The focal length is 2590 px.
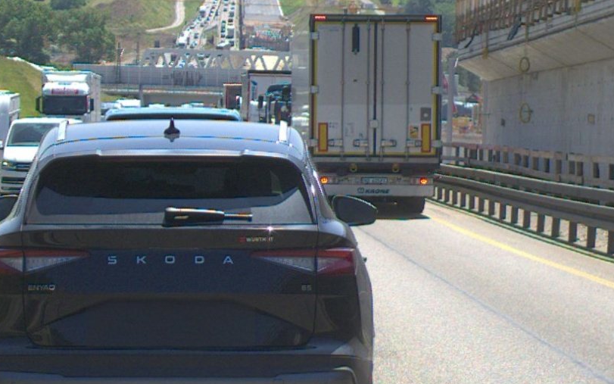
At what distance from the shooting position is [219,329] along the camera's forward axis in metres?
10.8

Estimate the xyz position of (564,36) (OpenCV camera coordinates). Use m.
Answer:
(6.63, -3.98, 66.96)

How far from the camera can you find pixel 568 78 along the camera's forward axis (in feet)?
243

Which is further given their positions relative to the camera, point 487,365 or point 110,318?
point 487,365

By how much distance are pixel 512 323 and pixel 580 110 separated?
50362mm

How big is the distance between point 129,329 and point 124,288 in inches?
7.5

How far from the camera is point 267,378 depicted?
10653 millimetres

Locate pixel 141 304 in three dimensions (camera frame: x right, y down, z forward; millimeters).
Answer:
(-684, 463, 10709)

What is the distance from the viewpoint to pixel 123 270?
420 inches

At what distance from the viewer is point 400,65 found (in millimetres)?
50801

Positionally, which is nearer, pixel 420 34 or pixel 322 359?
pixel 322 359

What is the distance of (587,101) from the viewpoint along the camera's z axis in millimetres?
70061

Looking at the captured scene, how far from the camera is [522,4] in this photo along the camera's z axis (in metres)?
74.8

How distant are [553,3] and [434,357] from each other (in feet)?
162

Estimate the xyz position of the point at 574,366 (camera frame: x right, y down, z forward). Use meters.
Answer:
(1.81, 1.17, 17.67)

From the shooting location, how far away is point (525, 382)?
16435 mm

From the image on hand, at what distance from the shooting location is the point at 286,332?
1072 centimetres

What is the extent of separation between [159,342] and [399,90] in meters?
40.4

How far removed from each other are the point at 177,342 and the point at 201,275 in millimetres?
291

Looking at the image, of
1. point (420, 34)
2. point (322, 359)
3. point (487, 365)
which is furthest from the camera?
point (420, 34)

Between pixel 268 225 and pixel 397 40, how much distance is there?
40.3 m

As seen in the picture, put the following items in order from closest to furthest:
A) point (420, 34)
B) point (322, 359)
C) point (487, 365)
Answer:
1. point (322, 359)
2. point (487, 365)
3. point (420, 34)
